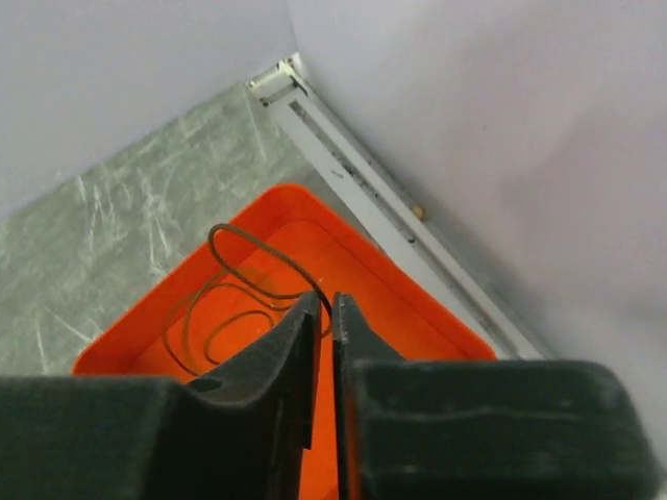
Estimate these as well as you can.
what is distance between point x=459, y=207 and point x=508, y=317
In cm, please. approx 9.0 cm
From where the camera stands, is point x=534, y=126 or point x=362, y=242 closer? Pretty sure it's point x=534, y=126.
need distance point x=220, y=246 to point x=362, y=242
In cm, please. Looks like 9.5 cm.
